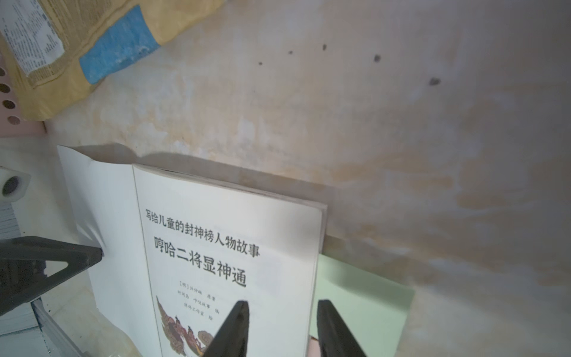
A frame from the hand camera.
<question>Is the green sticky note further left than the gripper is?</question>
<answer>No.</answer>
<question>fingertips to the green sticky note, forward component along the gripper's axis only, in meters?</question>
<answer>The approach-axis offset between the TCP and the green sticky note is 0.011 meters.</answer>
